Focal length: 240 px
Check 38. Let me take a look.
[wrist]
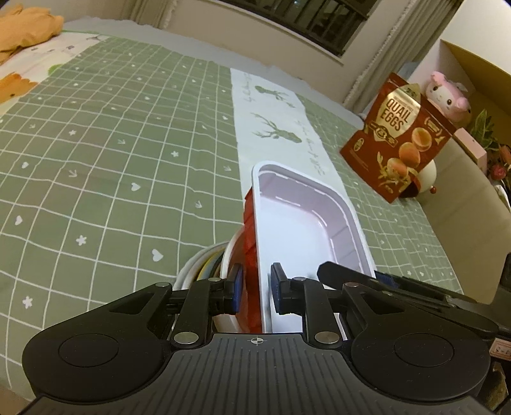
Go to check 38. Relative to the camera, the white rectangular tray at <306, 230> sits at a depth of 225mm.
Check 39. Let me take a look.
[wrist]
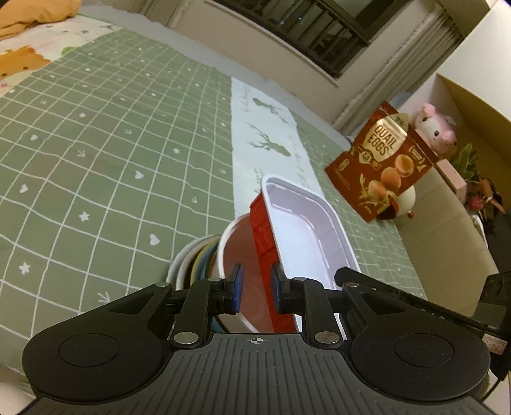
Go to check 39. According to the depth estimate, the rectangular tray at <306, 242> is 229mm from the camera.
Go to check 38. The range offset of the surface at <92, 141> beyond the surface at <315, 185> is 99mm.
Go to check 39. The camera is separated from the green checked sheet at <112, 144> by 331mm.
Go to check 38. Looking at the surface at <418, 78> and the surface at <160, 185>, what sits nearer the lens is the surface at <160, 185>.
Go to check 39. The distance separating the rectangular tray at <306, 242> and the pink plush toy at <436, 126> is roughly 1596mm.
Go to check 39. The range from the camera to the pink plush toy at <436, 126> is 1173mm.
